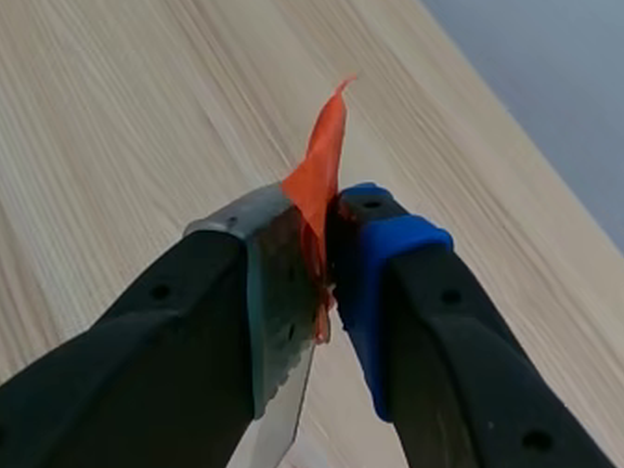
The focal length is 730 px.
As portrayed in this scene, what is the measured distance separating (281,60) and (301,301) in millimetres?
444

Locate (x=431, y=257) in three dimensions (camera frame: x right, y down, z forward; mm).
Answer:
(17, 3, 102)

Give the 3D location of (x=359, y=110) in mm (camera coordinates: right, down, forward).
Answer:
(36, -93, 546)

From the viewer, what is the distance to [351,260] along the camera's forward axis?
0.117 m

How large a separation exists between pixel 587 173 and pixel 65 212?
2.831ft

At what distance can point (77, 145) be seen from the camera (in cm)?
45.1

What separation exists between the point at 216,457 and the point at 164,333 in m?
0.027

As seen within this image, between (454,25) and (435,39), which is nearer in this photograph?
(435,39)

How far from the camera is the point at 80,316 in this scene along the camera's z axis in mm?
396

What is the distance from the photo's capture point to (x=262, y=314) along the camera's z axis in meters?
0.112

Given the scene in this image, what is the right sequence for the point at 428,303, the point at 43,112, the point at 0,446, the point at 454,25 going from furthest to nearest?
the point at 454,25, the point at 43,112, the point at 428,303, the point at 0,446

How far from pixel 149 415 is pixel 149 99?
16.91 inches

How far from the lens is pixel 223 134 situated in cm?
49.1

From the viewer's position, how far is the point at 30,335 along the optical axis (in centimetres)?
38.2

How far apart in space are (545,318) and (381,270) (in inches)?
16.64

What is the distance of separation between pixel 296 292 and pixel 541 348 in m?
0.394

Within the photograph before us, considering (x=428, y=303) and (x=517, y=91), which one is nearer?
(x=428, y=303)

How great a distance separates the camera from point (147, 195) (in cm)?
44.7

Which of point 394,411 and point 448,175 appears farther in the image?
point 448,175

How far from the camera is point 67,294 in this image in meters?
0.400

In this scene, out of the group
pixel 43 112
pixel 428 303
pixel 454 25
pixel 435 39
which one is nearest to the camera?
pixel 428 303

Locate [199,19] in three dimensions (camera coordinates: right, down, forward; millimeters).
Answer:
(-83, -159, 543)

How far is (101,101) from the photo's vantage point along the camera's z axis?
474 mm
